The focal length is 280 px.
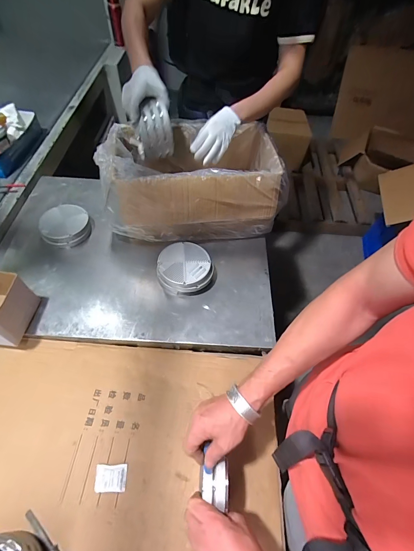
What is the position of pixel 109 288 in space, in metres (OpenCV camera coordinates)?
(-0.256, 0.035, 0.734)

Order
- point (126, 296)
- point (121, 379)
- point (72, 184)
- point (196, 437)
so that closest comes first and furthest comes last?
point (196, 437) < point (121, 379) < point (126, 296) < point (72, 184)

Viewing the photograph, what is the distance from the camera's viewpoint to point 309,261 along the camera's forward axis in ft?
4.818

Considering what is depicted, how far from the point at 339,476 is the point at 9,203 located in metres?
1.010

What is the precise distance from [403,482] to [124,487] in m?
0.483

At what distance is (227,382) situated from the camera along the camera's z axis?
646mm

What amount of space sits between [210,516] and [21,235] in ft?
2.694

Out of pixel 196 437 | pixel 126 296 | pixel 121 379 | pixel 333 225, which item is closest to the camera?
pixel 196 437

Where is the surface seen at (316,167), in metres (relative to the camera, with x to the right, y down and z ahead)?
(0.737, -0.730, 1.885)

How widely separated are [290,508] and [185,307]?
468 mm

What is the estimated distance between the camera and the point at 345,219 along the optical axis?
1680mm

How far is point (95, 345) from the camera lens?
0.679 m

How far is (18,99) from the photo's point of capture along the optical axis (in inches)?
49.69

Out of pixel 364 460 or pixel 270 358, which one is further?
pixel 270 358

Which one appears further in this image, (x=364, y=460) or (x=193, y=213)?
(x=193, y=213)

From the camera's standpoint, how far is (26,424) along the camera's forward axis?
56.7 centimetres

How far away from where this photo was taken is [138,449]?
1.833 ft

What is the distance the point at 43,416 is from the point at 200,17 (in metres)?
1.043

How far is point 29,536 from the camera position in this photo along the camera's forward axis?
0.472 m

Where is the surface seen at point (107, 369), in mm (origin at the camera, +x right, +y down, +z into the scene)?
(-231, 218, 645)

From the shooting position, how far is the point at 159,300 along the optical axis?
73.5 cm

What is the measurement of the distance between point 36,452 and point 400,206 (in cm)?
181.4

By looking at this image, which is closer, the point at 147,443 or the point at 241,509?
the point at 241,509
